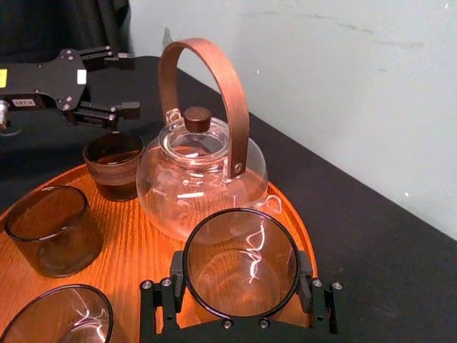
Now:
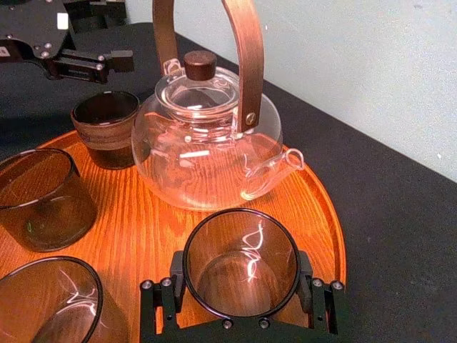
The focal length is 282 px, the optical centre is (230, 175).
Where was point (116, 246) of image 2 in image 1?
[119, 273]
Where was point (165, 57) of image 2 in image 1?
[168, 107]
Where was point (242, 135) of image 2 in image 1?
[231, 180]
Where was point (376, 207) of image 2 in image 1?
[349, 240]
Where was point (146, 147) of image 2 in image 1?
[147, 184]
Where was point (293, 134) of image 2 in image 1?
[279, 169]
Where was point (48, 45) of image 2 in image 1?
[69, 98]
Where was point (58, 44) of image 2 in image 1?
[78, 98]
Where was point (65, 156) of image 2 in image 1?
[79, 194]
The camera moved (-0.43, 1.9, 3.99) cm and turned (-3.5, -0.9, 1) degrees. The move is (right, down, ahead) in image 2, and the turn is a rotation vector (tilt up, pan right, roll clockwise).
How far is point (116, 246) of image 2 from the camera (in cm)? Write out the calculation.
Match in image 1: (119, 273)
Lens distortion: small
Without the rotation = (119, 273) rotated by (3.5, 0.9, -1) degrees = (128, 255)
Parallax in x = 128 - 116 = 12 px
Pixels from centre = 128 - 230 = -102 px
Depth = (focal length · move right - pixels from centre · move ahead) / parallax = (282 · (-0.43) - (-102) · 3.99) / 12 = (-121.26 - (-406.98)) / 12 = 285.72 / 12 = 23.8 cm
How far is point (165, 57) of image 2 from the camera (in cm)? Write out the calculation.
Match in image 1: (168, 107)
Lens distortion: small
Without the rotation = (168, 107) rotated by (3.5, 0.9, -1) degrees = (170, 90)
Parallax in y = 90 - 57 = 33 px
Pixels from centre = 90 - 175 = -85 px
Depth = (focal length · move down - pixels from centre · move ahead) / parallax = (282 · 1.9 - (-85) · 3.99) / 33 = (535.8 - (-339.15)) / 33 = 874.95 / 33 = 26.5 cm
